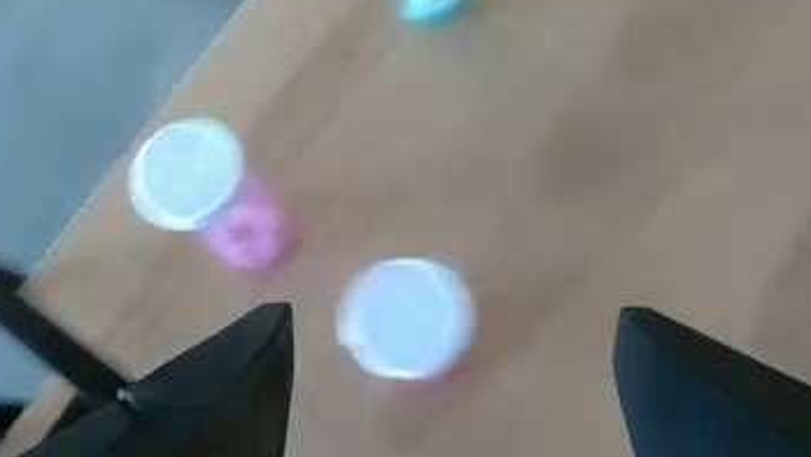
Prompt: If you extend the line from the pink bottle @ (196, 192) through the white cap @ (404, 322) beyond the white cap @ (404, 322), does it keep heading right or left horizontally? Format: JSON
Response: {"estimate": "right"}

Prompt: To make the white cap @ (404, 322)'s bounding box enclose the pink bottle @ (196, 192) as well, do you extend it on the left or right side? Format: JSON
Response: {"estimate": "left"}

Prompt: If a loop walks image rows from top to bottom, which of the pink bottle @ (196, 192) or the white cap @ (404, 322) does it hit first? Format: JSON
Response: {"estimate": "the pink bottle"}

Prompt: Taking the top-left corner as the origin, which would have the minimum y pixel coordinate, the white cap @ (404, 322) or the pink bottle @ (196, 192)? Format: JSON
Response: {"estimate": "the pink bottle"}

